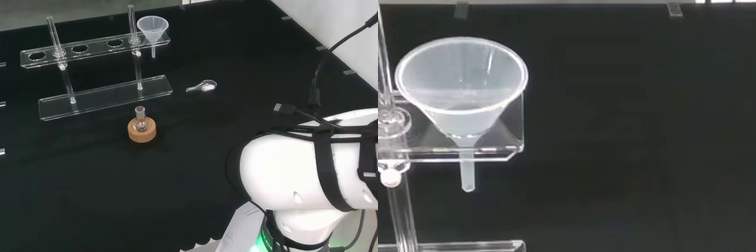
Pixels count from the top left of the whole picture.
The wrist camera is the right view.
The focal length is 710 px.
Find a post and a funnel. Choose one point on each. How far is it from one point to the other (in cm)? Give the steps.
Post: at (381, 62), depth ~ 48.4 cm
Funnel: at (462, 90), depth ~ 53.3 cm
Offset in the image plane ~ 5.0 cm
Depth offset = 53.3 - 48.4 = 4.9 cm
Distance = sqrt(offset in the image plane**2 + depth offset**2) = sqrt(5.0**2 + 4.9**2) = 7.0 cm
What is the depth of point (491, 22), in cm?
100.7
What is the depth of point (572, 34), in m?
0.989
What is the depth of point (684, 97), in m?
0.876
